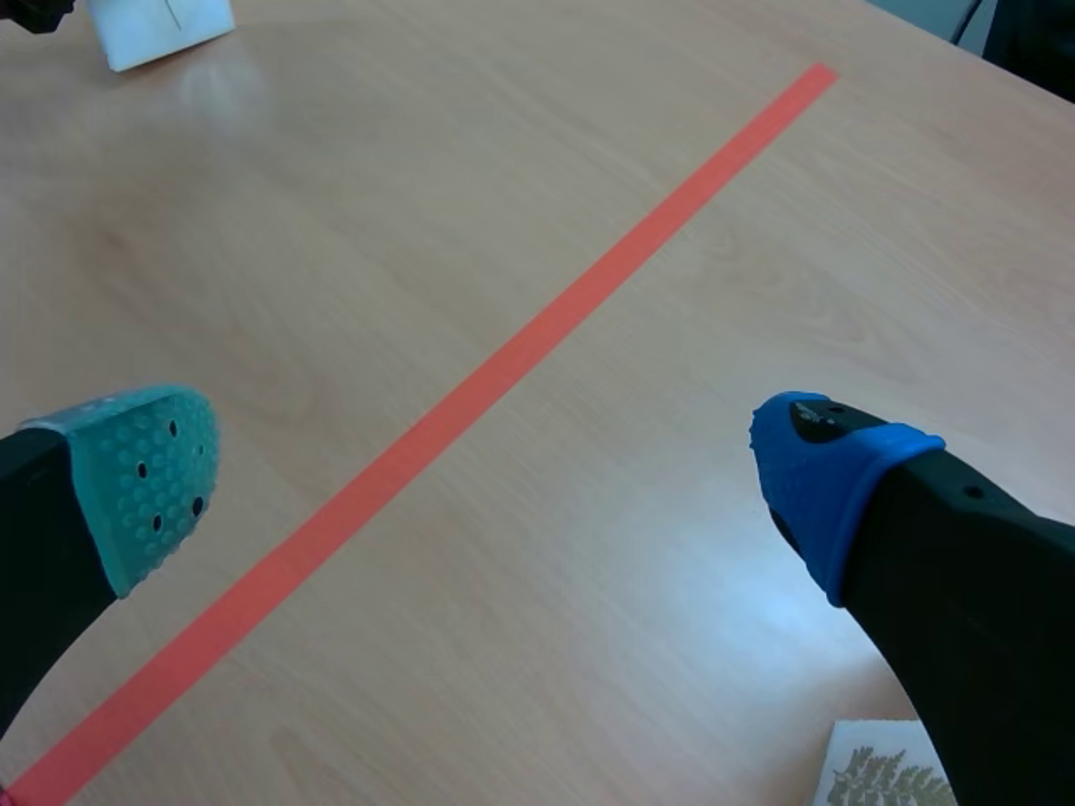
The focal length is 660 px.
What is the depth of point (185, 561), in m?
0.29
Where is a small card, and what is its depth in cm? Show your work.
Position in the image: (140, 32)
Opposite edges: (98, 36), (219, 36)
Apparent size = 219 - 98 = 121 px
Actual size ~ 7.5 cm
Depth = focal length * actual size / apparent size = 660 * 7.5 / 121 = 40.9 cm
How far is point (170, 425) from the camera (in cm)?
9.8
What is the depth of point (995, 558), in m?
0.07
